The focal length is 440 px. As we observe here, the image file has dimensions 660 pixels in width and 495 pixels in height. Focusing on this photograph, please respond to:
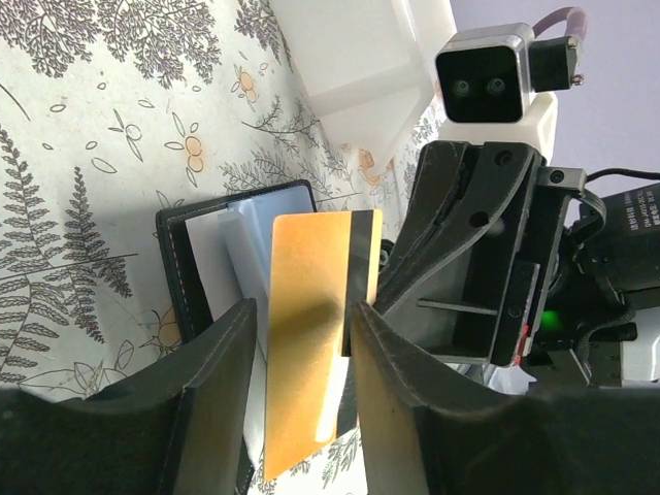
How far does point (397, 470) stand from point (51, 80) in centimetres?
15.7

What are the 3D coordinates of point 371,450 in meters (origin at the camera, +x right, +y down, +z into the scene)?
(0.010, 0.047, 0.102)

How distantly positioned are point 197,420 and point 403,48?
0.23 m

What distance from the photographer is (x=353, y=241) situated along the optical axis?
0.486 feet

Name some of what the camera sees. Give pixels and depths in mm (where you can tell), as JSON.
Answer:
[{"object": "yellow card", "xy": [309, 309], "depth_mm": 137}, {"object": "open black wallet", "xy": [180, 248]}]

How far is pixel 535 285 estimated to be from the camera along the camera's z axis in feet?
0.66

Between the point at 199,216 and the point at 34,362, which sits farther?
the point at 199,216

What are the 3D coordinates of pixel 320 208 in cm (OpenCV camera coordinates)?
(-0.7, -2.5, 28.7)

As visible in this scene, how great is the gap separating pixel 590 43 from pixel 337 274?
679 mm

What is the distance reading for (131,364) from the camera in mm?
158

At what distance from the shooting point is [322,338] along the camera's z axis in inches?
5.65

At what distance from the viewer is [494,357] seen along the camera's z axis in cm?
20.4

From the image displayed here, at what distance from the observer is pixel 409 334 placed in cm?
17.8

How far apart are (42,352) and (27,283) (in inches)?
0.86

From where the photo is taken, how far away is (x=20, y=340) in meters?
0.13

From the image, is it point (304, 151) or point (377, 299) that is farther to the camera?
point (304, 151)

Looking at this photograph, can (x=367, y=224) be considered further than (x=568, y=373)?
No

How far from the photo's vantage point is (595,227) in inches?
9.96
